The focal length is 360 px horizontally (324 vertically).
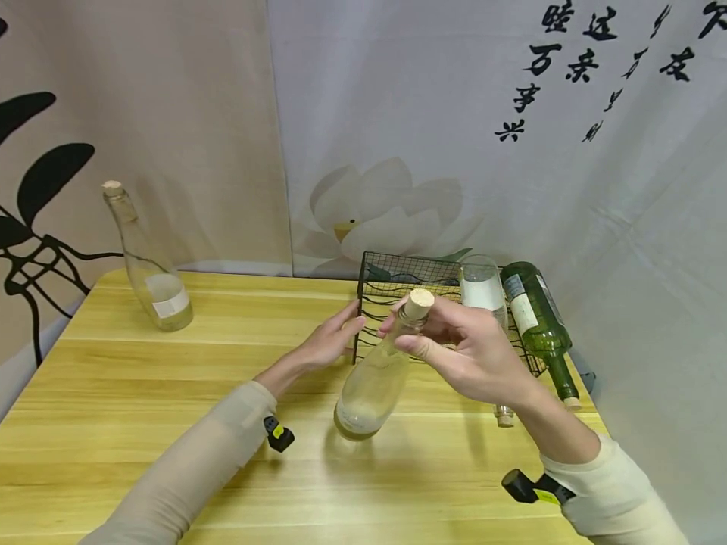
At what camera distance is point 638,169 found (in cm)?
60.1

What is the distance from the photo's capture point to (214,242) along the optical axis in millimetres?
731

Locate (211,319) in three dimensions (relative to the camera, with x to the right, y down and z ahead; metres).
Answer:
(-0.300, 0.104, 0.724)

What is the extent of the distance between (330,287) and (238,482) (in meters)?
0.439

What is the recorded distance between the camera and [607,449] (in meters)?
0.334

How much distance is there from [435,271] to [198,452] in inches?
20.93

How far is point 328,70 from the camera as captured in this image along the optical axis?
49.0 centimetres

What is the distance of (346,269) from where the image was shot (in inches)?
32.60

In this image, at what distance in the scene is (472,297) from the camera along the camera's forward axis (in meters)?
0.660

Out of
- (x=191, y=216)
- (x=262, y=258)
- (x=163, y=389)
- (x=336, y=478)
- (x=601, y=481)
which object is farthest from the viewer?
(x=262, y=258)

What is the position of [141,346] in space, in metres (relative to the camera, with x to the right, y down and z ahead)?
(-0.399, 0.148, 0.660)

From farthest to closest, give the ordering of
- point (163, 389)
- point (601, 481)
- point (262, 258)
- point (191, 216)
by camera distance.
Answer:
point (262, 258) > point (191, 216) > point (163, 389) > point (601, 481)

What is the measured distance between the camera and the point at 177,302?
25.66 inches

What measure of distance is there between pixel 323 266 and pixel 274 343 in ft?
0.711

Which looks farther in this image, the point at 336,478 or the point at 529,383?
the point at 336,478

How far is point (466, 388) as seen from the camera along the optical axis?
318 millimetres

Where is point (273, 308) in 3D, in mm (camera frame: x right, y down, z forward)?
(-188, 83, 765)

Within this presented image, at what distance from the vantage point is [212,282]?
2.659 ft

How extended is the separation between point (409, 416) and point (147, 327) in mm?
517

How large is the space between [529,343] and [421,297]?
1.358 feet

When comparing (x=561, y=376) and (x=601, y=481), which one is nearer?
(x=601, y=481)

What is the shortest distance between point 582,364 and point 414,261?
0.442m

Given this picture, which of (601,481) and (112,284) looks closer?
(601,481)
